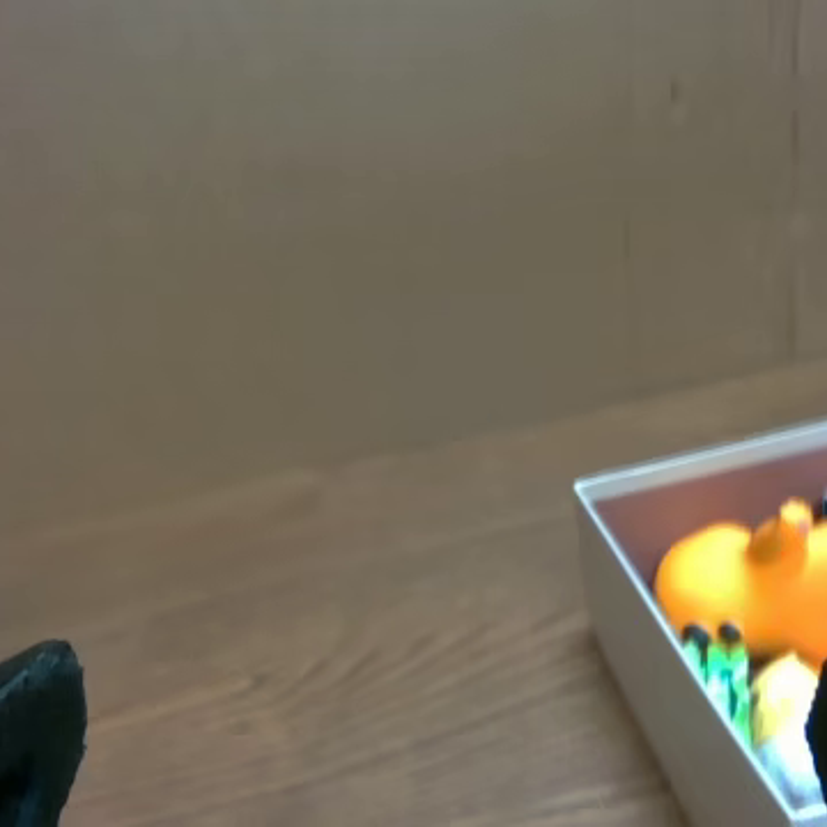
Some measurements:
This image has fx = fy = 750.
- the orange toy distance from fingertips: 10 inches
